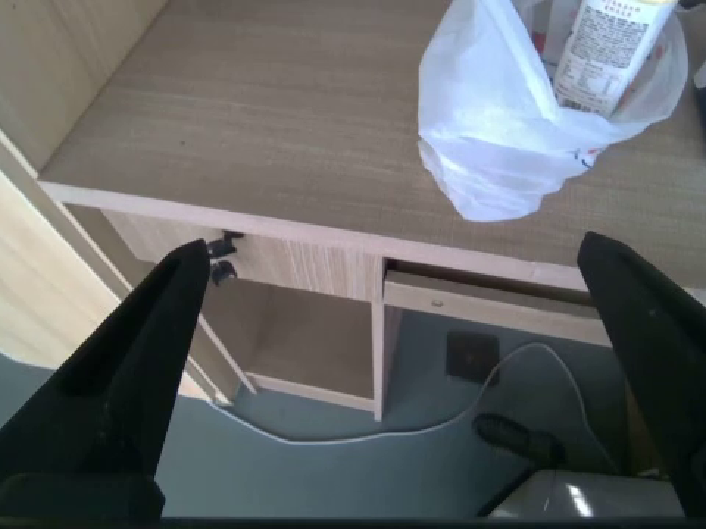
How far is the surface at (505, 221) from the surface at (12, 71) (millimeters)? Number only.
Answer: 411
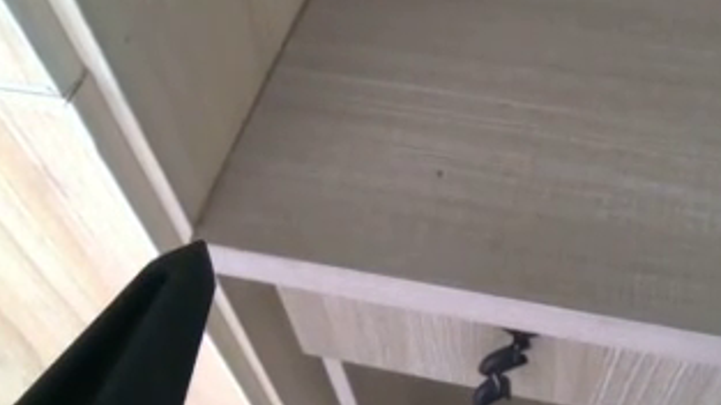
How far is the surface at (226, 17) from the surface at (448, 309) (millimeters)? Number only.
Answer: 181
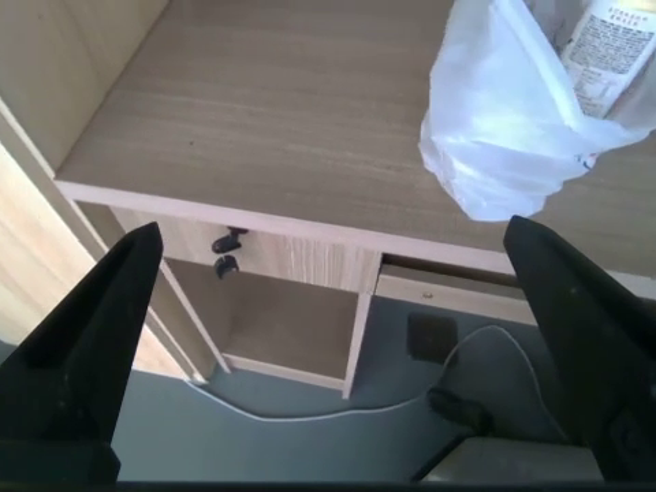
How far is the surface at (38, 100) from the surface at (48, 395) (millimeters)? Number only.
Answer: 382
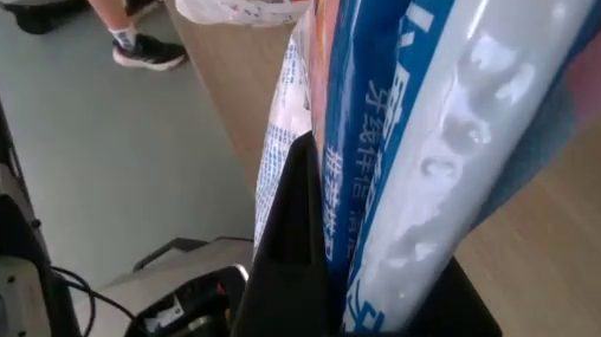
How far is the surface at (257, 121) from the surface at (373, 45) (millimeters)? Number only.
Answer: 405
